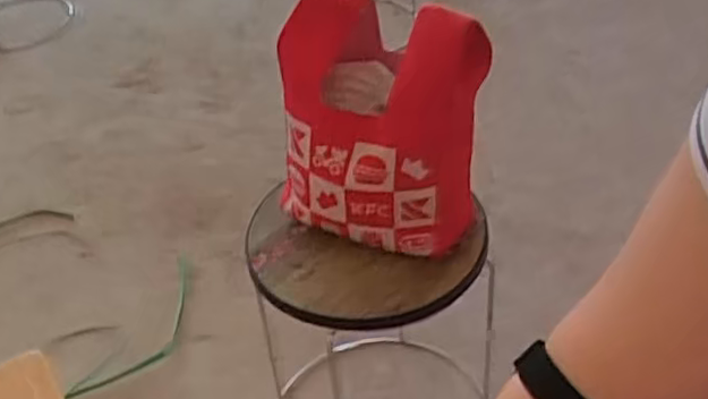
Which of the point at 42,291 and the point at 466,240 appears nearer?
the point at 466,240

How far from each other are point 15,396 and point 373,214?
1.235ft

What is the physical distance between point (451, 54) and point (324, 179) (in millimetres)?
187

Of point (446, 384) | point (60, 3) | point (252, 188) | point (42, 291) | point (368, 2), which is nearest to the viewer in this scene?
point (368, 2)

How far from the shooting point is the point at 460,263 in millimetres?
821

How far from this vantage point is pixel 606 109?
1.78m

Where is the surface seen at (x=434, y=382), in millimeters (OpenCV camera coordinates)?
(130, 296, 1204)

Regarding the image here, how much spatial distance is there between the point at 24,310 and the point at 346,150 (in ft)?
2.90

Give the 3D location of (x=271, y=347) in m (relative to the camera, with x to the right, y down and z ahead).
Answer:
(-0.143, 0.256, 1.298)

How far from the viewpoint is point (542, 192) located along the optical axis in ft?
5.00

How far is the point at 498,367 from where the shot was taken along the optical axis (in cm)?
116.8

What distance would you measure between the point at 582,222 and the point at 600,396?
3.743 feet

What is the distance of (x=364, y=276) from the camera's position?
0.82 m

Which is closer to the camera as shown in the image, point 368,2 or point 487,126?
point 368,2

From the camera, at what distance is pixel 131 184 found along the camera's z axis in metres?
1.66

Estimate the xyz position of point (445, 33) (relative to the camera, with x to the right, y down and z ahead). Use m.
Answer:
(0.086, -0.155, 0.708)

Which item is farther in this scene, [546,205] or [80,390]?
[546,205]

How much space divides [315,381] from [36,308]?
55.6 centimetres

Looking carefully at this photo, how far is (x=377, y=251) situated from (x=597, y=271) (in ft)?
2.12

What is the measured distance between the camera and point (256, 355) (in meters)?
1.29

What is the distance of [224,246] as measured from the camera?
147.9 centimetres

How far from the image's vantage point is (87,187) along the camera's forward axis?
1.67m

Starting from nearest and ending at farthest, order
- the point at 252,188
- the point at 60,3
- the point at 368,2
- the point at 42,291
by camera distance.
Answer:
the point at 368,2 → the point at 42,291 → the point at 252,188 → the point at 60,3
